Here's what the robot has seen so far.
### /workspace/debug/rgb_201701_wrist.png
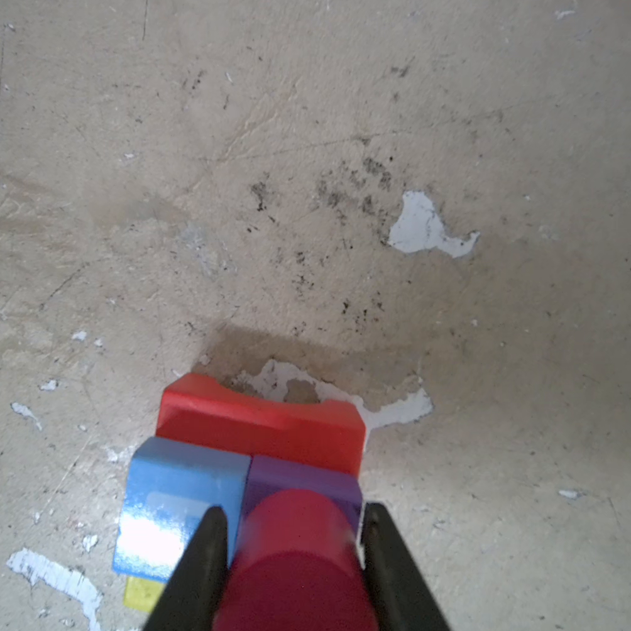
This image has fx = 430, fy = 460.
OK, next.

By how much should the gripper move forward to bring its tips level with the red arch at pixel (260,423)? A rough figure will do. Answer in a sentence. The remaining forward travel before the fingers are even with the red arch at pixel (260,423) is 3 cm.
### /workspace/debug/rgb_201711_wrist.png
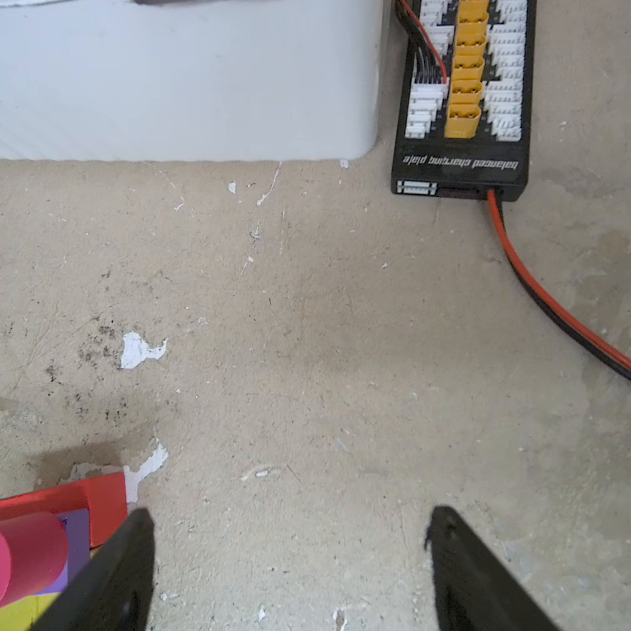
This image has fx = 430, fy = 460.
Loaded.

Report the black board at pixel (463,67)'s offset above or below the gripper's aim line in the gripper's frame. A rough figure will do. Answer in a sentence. In the gripper's frame, the black board at pixel (463,67) sits relative to its pointing line, up or down, at 9 cm up.
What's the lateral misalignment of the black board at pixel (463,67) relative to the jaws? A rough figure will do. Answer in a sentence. The side-to-side move that centers the gripper on the black board at pixel (463,67) is 10 cm to the right.
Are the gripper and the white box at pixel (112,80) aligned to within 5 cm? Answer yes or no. no
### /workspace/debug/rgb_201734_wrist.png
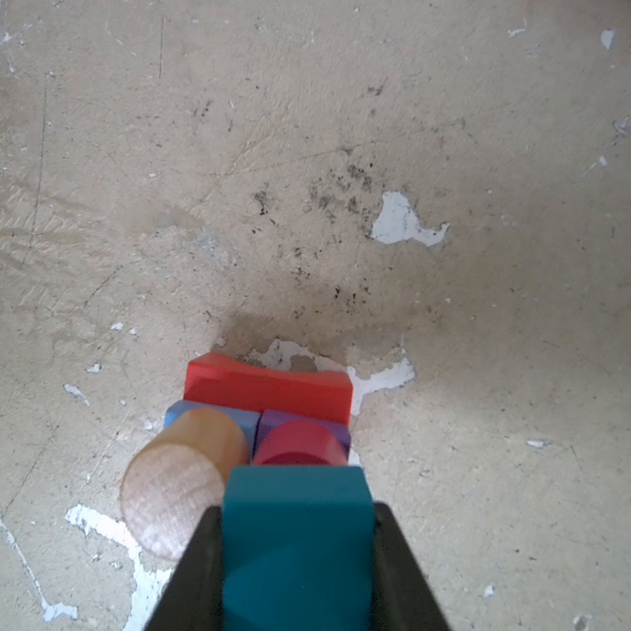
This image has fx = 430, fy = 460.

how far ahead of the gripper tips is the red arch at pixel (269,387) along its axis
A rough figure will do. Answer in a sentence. The approach depth from the fingertips to the red arch at pixel (269,387) is about 6 cm.
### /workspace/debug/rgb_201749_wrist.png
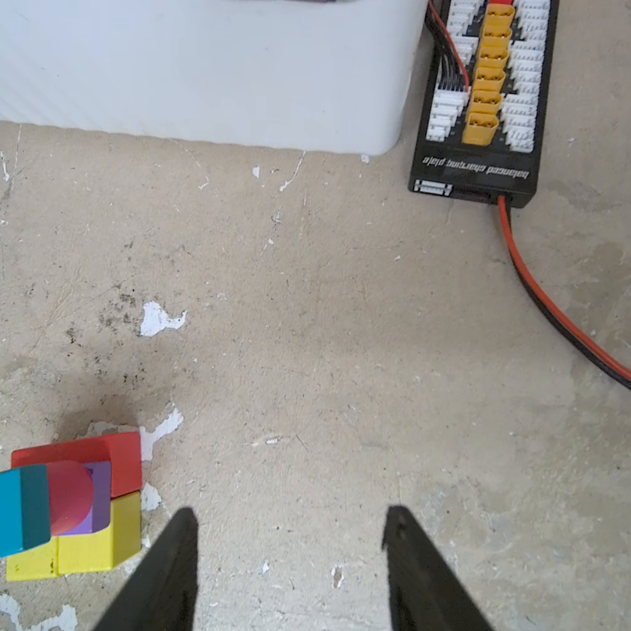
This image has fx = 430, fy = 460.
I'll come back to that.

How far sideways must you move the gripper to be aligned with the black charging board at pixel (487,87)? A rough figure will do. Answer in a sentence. The off-center distance of the black charging board at pixel (487,87) from the gripper centerline is 12 cm to the right.
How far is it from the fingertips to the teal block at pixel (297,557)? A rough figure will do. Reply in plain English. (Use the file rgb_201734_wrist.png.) Straight-line range from the fingertips to the teal block at pixel (297,557): 1 cm.
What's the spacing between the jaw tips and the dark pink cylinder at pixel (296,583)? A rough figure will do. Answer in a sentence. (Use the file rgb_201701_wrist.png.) Distance from the claw tips to the dark pink cylinder at pixel (296,583) is estimated at 2 cm.
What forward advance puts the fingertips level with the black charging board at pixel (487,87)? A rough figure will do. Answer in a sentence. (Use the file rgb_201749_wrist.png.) In the gripper's forward direction, the gap from the tips to the black charging board at pixel (487,87) measures 20 cm.
